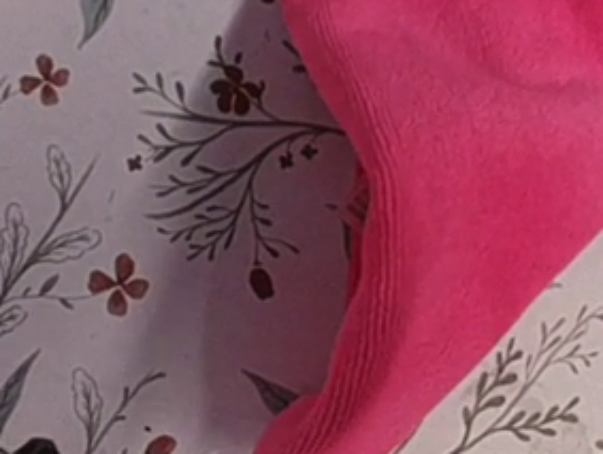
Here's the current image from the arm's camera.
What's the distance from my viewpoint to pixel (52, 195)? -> About 17.4 cm
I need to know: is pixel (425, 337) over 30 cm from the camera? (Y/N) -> N
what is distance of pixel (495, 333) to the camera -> About 17.2 cm
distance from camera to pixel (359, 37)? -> About 17.1 cm
